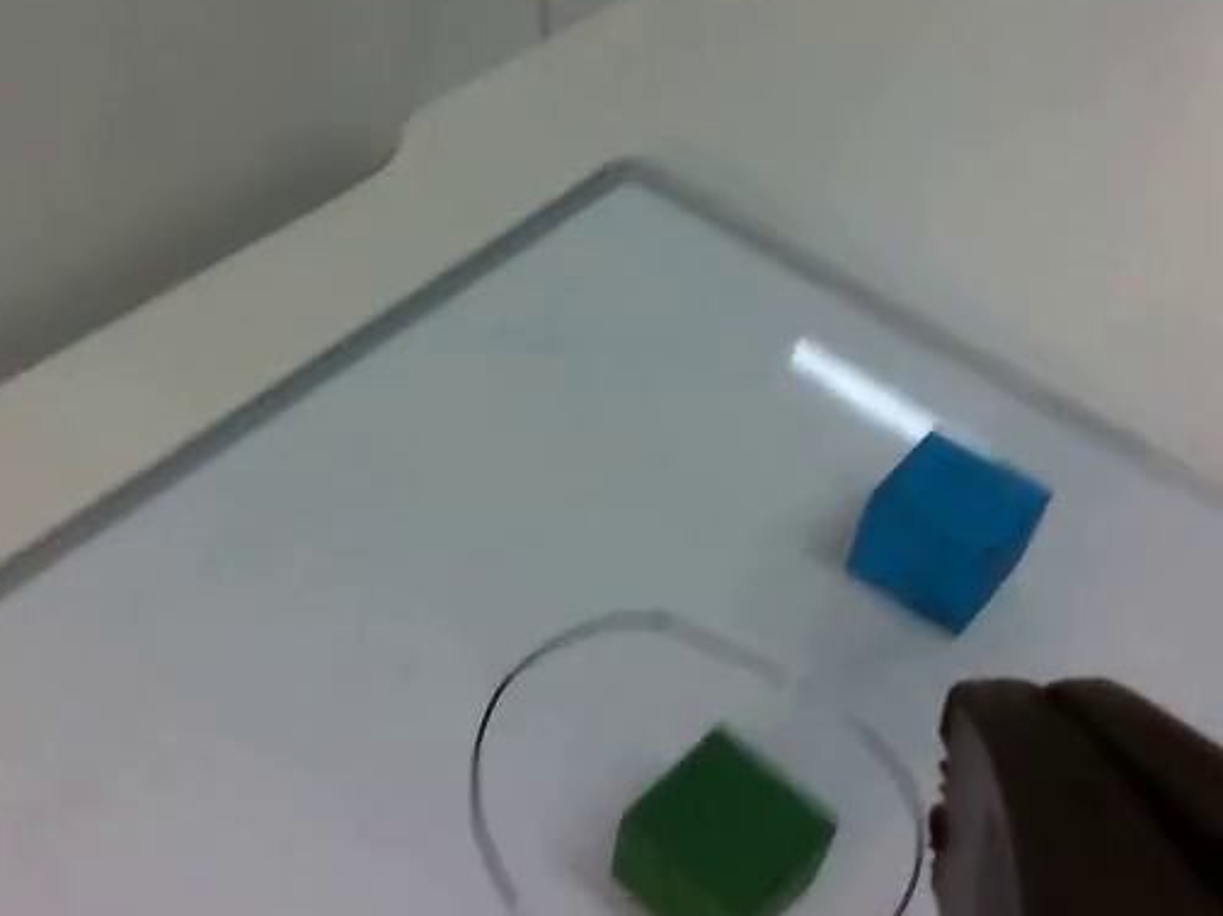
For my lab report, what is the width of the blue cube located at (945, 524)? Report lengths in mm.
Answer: About 58 millimetres.
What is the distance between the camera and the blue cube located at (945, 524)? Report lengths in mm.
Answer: About 532 millimetres.
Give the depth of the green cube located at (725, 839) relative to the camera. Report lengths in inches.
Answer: About 17.8 inches.
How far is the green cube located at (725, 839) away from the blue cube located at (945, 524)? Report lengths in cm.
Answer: About 15.1 centimetres.
